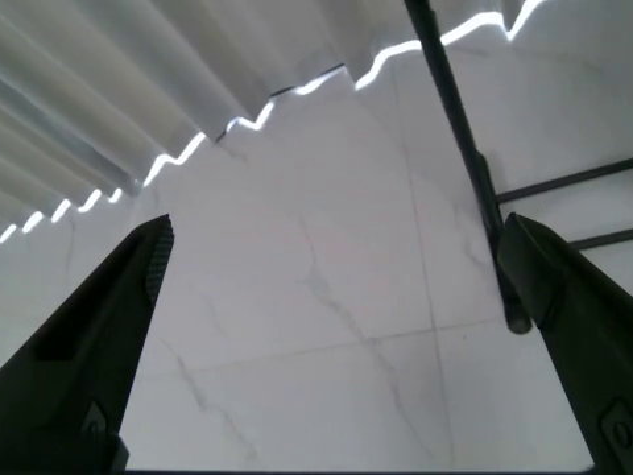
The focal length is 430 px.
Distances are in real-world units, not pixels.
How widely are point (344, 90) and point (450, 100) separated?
0.783 m

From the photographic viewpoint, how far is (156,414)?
104.5cm

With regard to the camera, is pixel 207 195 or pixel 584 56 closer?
pixel 584 56

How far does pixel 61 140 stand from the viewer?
4.579 ft

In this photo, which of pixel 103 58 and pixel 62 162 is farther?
pixel 62 162

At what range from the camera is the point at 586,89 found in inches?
37.06

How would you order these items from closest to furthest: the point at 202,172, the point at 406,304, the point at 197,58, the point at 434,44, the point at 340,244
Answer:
the point at 434,44
the point at 406,304
the point at 340,244
the point at 197,58
the point at 202,172

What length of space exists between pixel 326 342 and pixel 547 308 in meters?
0.777

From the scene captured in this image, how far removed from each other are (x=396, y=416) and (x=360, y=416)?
2.76 inches

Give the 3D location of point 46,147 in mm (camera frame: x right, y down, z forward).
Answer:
(-916, -307, 1419)

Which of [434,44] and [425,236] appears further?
[425,236]

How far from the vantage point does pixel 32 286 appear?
1.585 meters

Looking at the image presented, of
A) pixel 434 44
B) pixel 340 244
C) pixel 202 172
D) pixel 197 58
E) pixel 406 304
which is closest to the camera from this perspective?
pixel 434 44

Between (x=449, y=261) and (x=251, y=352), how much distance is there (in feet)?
1.621

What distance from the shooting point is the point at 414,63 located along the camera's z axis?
1.223m

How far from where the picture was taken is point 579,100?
3.069 ft

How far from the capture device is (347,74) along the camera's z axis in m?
1.302

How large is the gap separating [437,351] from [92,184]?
54.06 inches

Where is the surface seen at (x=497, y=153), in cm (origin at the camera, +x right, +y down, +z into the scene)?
(39.9, -18.5, 96.2)

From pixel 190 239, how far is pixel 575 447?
105.0 centimetres

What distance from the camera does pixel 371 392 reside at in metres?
0.843

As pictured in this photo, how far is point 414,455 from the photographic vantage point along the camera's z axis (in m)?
0.758

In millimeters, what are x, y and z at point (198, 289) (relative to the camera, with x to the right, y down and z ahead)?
(-327, 145, 1177)
